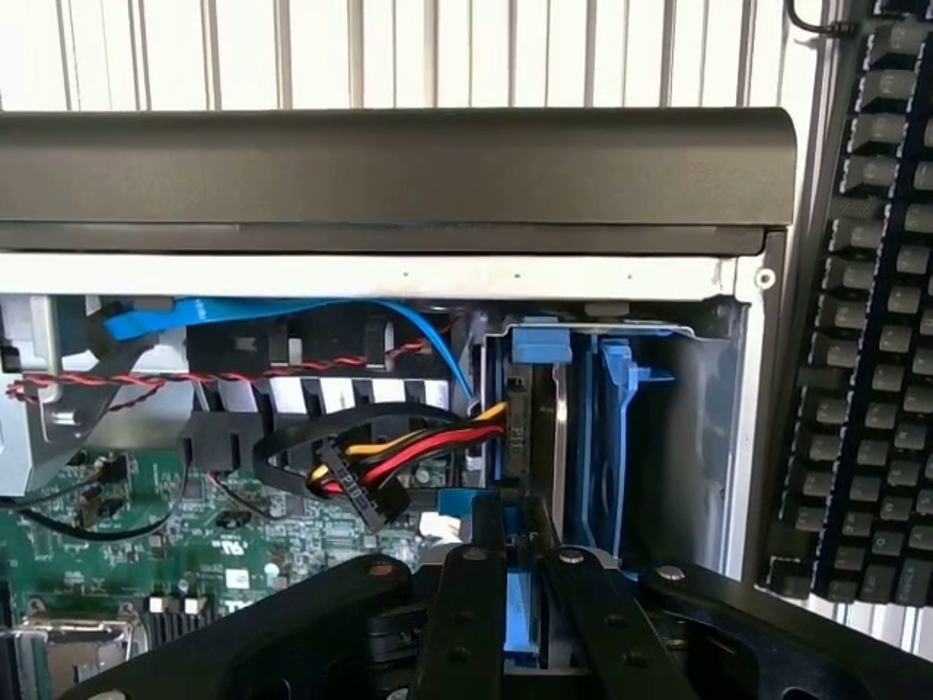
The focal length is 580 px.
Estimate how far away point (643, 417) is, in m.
0.212
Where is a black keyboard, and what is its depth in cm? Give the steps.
Location: (850, 531)
Endpoints: (847, 118), (847, 601)
Size in the image = 601 - 118 = 483 px
Real size ~ 24.6 cm
Distance from the camera = focal length * real size / size in the image = 580 * 24.6 / 483 = 29.5 cm
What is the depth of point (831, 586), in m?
0.298
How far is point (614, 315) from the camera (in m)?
0.161
